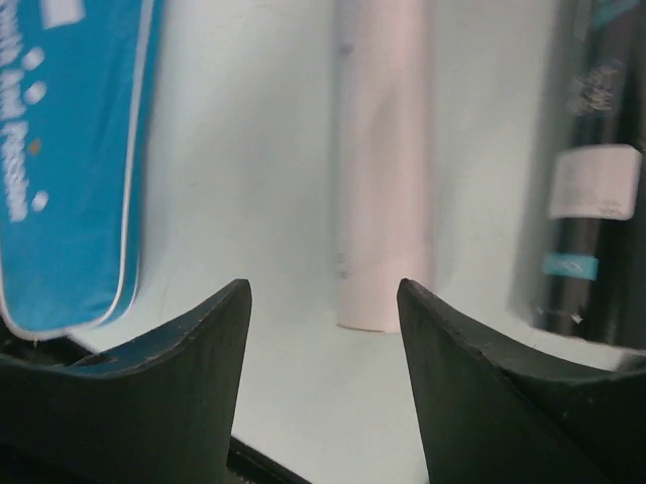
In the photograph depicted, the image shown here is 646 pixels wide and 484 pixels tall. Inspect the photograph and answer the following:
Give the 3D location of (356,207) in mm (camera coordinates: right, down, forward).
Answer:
(19, -24, 253)

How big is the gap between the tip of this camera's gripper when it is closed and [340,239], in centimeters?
11.4

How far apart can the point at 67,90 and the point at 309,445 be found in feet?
1.043

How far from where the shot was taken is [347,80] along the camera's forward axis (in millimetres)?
264

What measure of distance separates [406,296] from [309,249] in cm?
17.5

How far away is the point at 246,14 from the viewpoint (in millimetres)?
316

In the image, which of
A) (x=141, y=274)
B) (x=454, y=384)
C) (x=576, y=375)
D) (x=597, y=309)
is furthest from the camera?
(x=141, y=274)

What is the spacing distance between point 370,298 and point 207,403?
0.158 m

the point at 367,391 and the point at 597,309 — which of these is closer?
the point at 597,309

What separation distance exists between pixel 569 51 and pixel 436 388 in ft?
1.033

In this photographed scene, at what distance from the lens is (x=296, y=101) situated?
1.019 ft

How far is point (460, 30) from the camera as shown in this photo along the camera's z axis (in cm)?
30.5

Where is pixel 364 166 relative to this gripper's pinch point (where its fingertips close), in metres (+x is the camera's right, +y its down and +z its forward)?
(0.025, -0.067, 0.103)

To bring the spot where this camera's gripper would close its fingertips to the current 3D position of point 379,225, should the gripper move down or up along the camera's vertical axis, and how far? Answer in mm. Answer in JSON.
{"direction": "up", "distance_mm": 29}

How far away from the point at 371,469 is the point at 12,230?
1.052 ft

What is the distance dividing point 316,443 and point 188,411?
24.7 cm

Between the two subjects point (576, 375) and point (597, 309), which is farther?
point (597, 309)

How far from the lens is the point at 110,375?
0.064m

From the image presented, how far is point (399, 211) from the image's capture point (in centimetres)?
24.8

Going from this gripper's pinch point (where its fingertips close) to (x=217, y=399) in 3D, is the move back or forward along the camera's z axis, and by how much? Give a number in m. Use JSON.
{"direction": "back", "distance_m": 0.046}

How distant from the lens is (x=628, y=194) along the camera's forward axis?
23.6 cm

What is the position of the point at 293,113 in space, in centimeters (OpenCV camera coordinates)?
(-2.7, -10.4, 31.0)

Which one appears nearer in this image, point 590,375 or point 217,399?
point 590,375

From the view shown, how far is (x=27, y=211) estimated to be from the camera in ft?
0.937

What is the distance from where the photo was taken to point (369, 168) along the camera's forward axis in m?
0.251

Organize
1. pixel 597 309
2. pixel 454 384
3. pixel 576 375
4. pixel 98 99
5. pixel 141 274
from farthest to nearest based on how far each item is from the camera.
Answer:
pixel 141 274 → pixel 98 99 → pixel 597 309 → pixel 454 384 → pixel 576 375

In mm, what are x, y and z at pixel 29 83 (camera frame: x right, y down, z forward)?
(-215, -117, 282)
